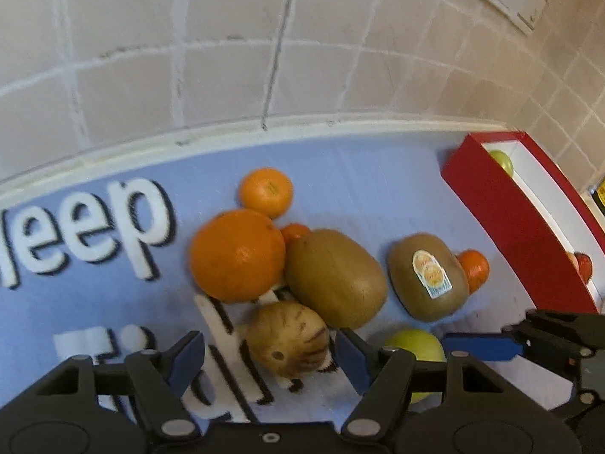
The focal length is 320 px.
For the red box @ column 515, row 221 to get to the mandarin, it must be dragged across the image to the left.
To place the small tan striped fruit @ column 288, row 340 at the red box @ column 515, row 221, the robot would have to move it horizontally to the right in the image.
the depth move for the red box @ column 515, row 221 to reach the small tan striped fruit @ column 288, row 340, relative to the camera, is closer
In this shot, the vertical image direction of the red box @ column 515, row 221 with respect to the small tan striped fruit @ column 288, row 340 is up.
